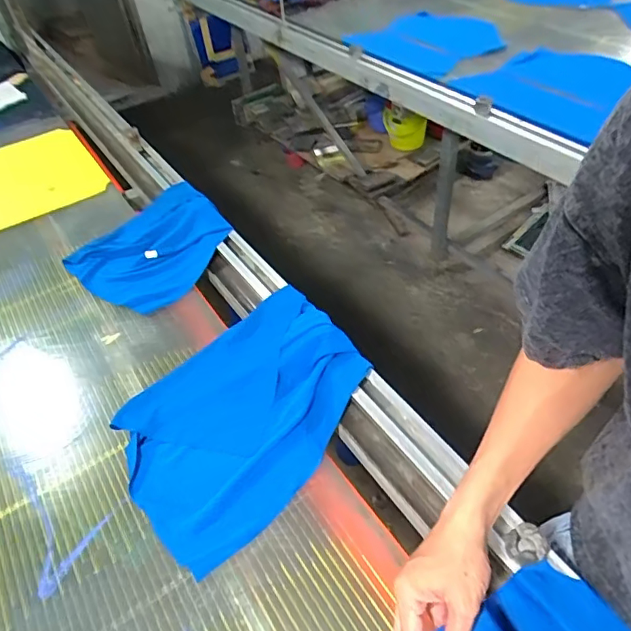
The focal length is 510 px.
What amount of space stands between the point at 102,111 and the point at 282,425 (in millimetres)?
1128

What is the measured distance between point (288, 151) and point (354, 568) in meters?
2.195

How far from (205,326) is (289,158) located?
5.904 feet

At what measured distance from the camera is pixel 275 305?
799mm

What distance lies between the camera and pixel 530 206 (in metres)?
2.068

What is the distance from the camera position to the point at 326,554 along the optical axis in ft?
1.902

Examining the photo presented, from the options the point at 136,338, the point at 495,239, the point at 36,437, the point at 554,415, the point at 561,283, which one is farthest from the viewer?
the point at 495,239

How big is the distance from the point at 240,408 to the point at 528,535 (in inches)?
15.21

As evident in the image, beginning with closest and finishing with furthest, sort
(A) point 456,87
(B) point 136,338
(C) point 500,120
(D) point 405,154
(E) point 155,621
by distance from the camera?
1. (E) point 155,621
2. (B) point 136,338
3. (C) point 500,120
4. (A) point 456,87
5. (D) point 405,154

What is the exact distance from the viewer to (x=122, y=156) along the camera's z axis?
1.341 meters

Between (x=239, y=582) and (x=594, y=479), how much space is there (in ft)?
1.269

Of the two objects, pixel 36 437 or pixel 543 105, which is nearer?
pixel 36 437

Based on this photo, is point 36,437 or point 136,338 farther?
point 136,338

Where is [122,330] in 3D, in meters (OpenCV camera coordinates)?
(-0.319, 0.024, 0.839)

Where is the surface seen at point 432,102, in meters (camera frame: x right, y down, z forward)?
(0.298, -0.541, 1.293)

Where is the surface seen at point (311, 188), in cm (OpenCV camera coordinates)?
(-2.1, -59.8, 240.4)

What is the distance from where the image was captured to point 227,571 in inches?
22.81

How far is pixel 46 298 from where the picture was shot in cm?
91.1

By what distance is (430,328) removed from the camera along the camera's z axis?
1.840 meters

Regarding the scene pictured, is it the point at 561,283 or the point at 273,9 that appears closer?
the point at 561,283

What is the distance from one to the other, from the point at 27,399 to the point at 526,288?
713mm

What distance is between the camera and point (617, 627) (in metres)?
0.488

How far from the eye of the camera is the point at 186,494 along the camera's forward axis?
2.118ft
